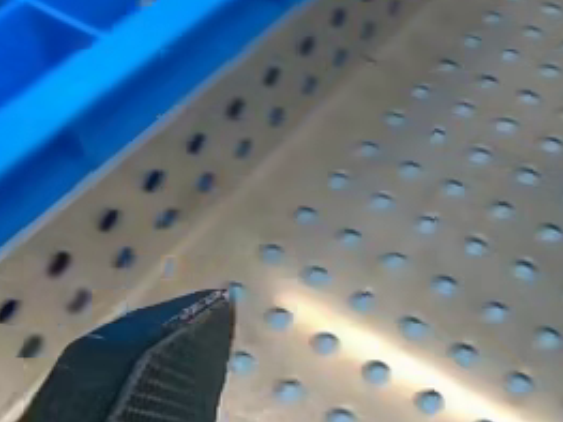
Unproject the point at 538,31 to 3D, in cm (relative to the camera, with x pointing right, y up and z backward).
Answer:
(9.8, 6.9, -31.1)

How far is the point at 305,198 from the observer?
0.270 meters

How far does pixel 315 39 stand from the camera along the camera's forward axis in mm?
273

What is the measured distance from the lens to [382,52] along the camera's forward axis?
0.309 metres

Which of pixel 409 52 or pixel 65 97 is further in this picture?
pixel 409 52

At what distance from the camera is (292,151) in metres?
0.283

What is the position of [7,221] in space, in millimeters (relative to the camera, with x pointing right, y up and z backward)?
(-65, -3, -218)

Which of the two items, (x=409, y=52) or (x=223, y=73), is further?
(x=409, y=52)

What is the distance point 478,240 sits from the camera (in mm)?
253

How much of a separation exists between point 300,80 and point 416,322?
8.9 cm

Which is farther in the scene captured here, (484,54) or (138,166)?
(484,54)

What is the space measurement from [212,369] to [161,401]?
0.017 meters

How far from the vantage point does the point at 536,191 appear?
0.854 ft

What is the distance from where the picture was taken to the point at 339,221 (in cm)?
26.3

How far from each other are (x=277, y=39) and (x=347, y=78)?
4.9 centimetres

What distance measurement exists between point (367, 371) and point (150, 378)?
0.156m

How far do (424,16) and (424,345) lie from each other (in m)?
0.144

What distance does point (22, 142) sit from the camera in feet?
0.695

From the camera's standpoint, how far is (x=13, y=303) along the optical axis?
8.58 inches

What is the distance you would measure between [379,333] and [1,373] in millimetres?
98

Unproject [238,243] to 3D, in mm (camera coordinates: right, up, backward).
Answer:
(-12, -10, -262)
